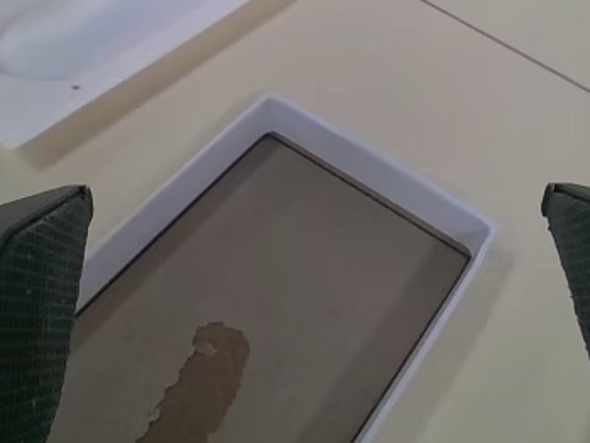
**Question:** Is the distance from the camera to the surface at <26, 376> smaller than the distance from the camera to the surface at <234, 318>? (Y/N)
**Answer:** Y.

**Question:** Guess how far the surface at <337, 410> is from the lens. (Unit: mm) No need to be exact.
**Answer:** 170 millimeters.

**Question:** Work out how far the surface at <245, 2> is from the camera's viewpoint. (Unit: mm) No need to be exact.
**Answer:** 248 millimeters.

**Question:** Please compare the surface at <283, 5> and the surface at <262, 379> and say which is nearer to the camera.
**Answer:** The surface at <262, 379>.

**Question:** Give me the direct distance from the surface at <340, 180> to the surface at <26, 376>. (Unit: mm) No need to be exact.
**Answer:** 146 millimeters.

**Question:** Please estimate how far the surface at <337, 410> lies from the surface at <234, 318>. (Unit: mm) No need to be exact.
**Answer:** 35 millimeters.

